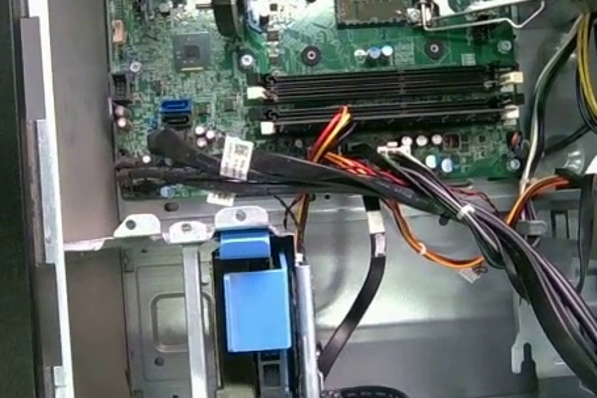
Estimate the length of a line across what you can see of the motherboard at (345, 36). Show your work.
Actual span ≈ 24.4 cm
Edges: (108, 36), (513, 36)
Span in the image = 513 − 108 = 405 px
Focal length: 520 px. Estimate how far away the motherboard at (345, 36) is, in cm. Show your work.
Depth = focal length × actual span ÷ span in the image = 520 × 24.4 ÷ 405 = 31.3 cm
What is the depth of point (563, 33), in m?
0.323
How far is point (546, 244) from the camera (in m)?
0.290
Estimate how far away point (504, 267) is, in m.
0.244
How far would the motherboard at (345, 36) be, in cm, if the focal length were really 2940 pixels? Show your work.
Depth = focal length × actual span ÷ span in the image = 2940 × 24.4 ÷ 405 = 177.1 cm
